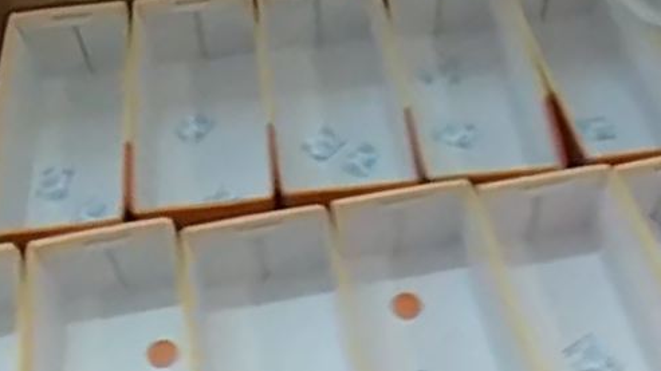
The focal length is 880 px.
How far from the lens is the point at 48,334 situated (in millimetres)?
746

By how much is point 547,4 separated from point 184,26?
38.8cm

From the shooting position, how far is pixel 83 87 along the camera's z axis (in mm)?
966

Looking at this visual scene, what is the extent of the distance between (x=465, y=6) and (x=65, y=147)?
44.6cm

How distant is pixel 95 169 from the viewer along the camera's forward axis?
2.914 ft

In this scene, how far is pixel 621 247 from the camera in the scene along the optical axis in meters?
0.77

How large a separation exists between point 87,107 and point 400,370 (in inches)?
16.96

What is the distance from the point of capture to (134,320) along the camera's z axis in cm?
78.3

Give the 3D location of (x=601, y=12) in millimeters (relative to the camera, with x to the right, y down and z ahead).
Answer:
(288, -184, 939)

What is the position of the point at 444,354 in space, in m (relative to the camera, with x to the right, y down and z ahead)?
(0.099, 0.147, 0.766)

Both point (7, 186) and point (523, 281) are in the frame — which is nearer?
point (523, 281)

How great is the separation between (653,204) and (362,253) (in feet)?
0.94

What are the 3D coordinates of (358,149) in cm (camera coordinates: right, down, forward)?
(2.9, -3.7, 89.9)

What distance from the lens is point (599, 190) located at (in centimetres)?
77.7

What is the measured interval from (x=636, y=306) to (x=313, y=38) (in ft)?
1.44

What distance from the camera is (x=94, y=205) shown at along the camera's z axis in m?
0.87

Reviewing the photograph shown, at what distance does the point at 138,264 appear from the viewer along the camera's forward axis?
78.7 cm

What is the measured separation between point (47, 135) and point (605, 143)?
0.57m

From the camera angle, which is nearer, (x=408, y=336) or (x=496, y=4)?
(x=408, y=336)

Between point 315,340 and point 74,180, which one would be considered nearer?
point 315,340

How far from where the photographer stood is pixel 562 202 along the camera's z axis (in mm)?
807
